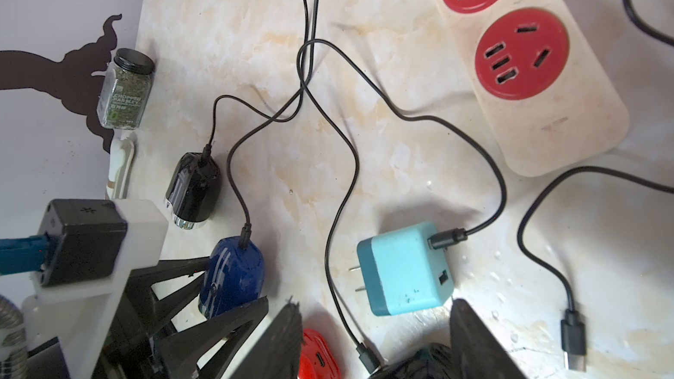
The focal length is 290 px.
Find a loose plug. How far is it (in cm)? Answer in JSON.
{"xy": [571, 336], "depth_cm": 13.3}
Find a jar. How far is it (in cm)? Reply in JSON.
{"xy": [124, 93], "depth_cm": 41.1}
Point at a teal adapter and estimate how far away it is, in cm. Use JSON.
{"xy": [406, 268], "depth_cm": 15.9}
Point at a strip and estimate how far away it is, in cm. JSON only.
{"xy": [554, 120], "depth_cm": 12.0}
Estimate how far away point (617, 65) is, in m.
0.132
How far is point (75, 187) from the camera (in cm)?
52.6
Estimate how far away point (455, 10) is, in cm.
14.5
